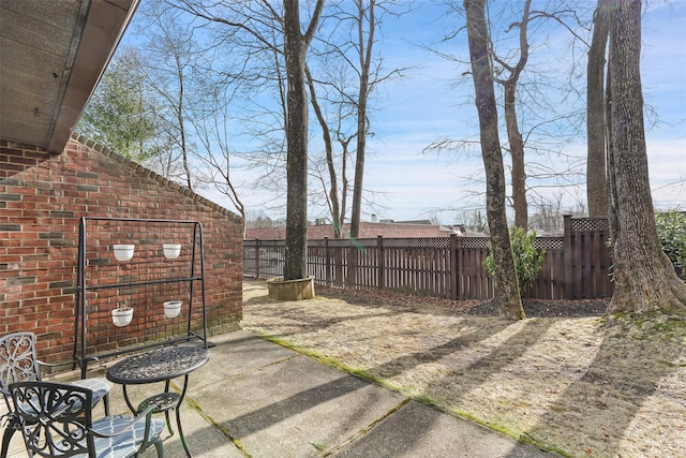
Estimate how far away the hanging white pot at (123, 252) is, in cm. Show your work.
Endpoints: (112, 251), (134, 251)
True span ≈ 21.3 cm
Span in the image = 134 − 112 = 22 px
Focal length ≈ 310 px
Depth = focal length × true span ÷ span in the image = 310 × 21.3 ÷ 22 = 300.1 cm
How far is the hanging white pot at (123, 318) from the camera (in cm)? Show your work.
Endpoints: (111, 316), (133, 316)
True span ≈ 21.5 cm
Span in the image = 133 − 111 = 22 px
Depth = focal length × true span ÷ span in the image = 310 × 21.5 ÷ 22 = 303.0 cm
